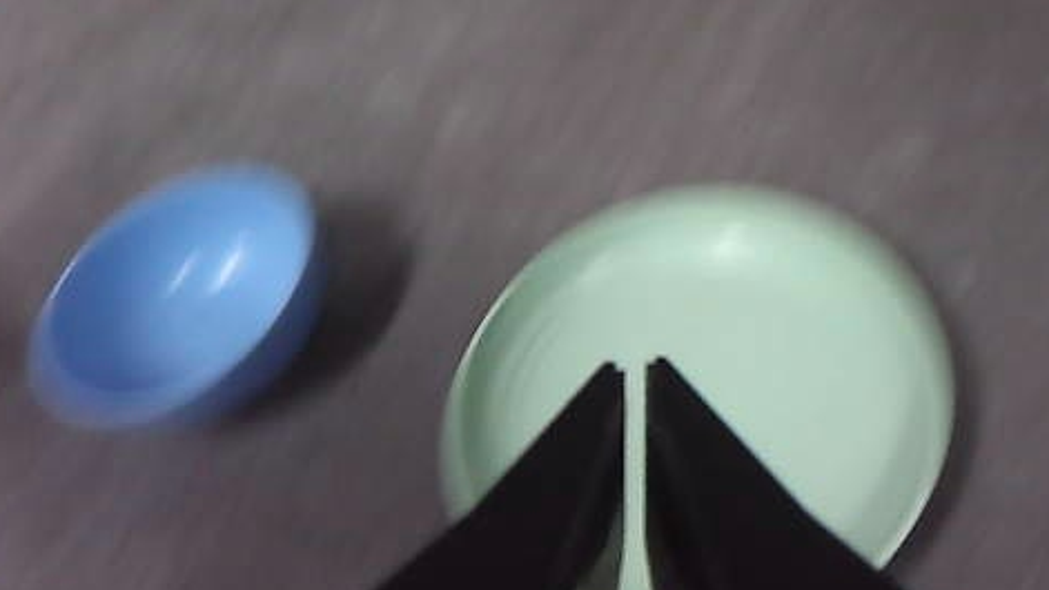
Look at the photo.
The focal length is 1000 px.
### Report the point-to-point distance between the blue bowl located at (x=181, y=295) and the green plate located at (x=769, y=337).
30.4 centimeters

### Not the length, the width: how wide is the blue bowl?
13.2 centimeters

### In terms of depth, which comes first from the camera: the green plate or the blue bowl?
the green plate

